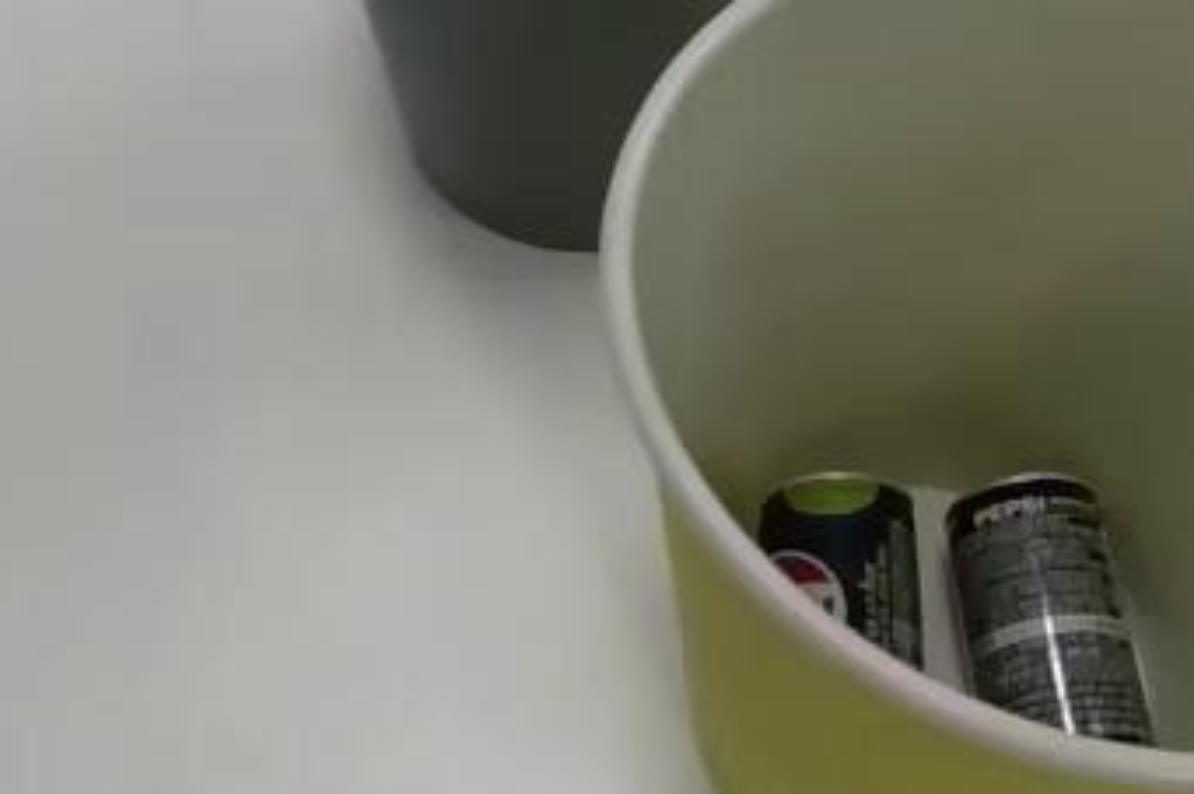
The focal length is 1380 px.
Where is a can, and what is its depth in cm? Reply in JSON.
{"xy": [1038, 592], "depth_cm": 41.8}
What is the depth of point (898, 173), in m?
0.363
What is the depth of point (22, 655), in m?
0.446
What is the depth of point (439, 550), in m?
0.480
